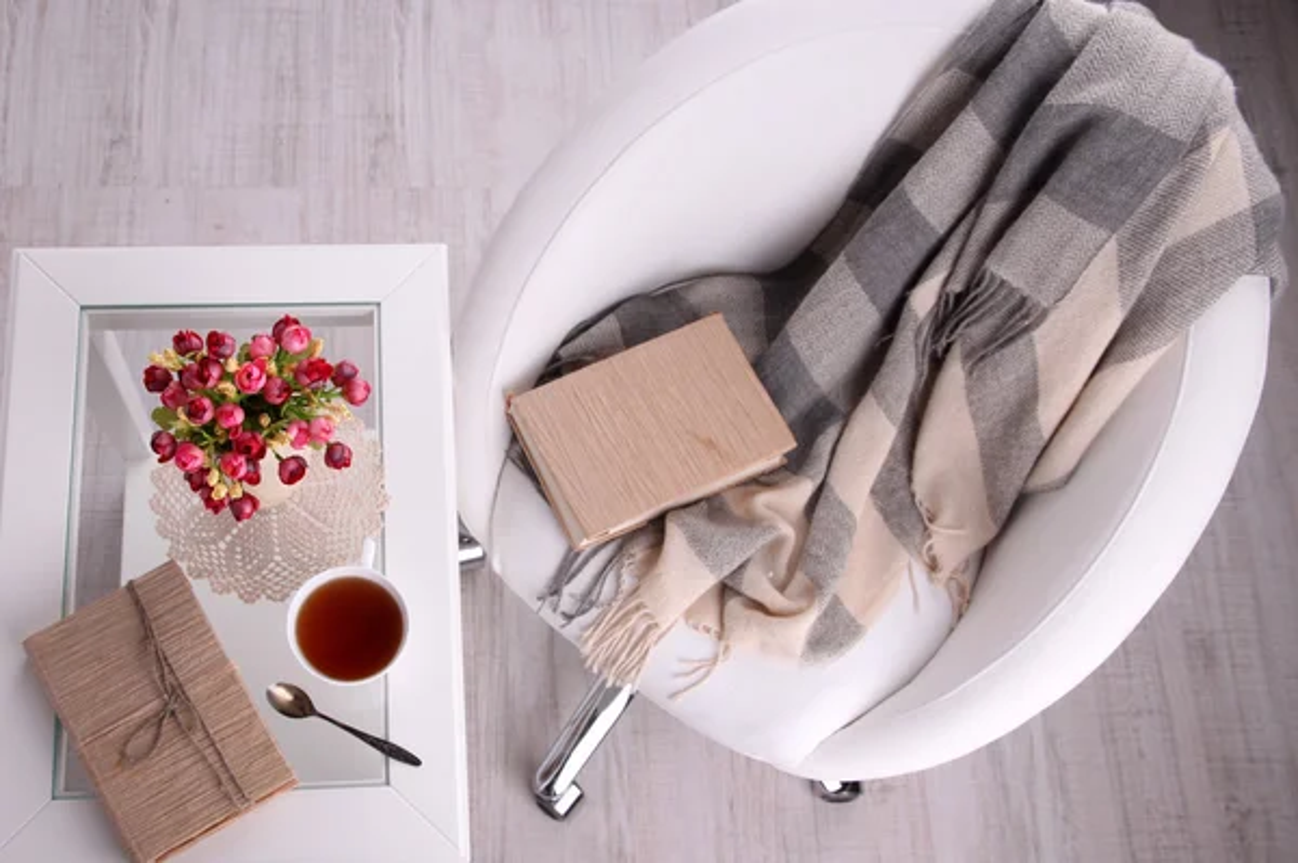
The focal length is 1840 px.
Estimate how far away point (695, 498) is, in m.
1.536
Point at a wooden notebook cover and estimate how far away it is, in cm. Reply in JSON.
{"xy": [650, 431], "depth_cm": 152.5}
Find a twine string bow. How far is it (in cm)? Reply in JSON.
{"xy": [178, 712], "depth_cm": 133.5}
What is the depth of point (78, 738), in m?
1.326
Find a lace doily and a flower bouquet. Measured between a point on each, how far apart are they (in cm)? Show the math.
Lace doily: at (280, 526), depth: about 144.2 cm
Flower bouquet: at (249, 409), depth: about 131.6 cm
Offset across the image: about 9.0 cm
Depth offset = 144.2 - 131.6 = 12.6 cm
Straight-line distance = sqrt(offset across the image^2 + depth offset^2) = sqrt(9.0^2 + 12.6^2) = 15.5 cm
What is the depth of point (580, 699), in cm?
187.3
